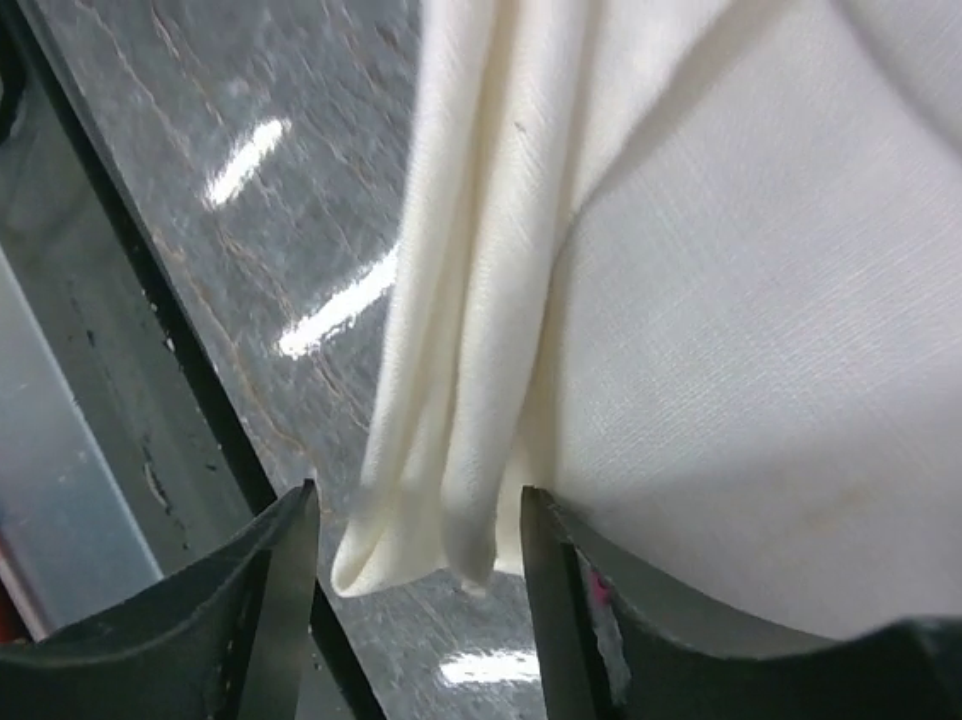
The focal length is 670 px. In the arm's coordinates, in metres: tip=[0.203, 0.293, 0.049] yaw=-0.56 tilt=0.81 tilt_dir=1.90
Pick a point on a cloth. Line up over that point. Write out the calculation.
Cloth: pixel (734, 375)
Going straight down, the gripper lands at: (444, 487)
Gap right in the picture ≈ 0.053 m
Gap up in the picture ≈ 0.032 m
Picture right, in the arm's axes = (cos(yaw), sin(yaw)) = (cos(-0.56), sin(-0.56)) = (0.847, -0.531)
Picture up, in the arm's axes = (-sin(yaw), cos(yaw)) = (0.531, 0.847)
Move = gap right × picture right + gap up × picture up = 0.053 × (0.847, -0.531) + 0.032 × (0.531, 0.847) = (0.062, -0.001) m
Target = tip + move = (0.203, 0.293) + (0.062, -0.001) = (0.265, 0.292) m
Length of the move = √(0.062² + (-0.001)²) = 0.062 m
Lined up before moving (within 0.02 m)? 0.062 ≥ 0.02, so no
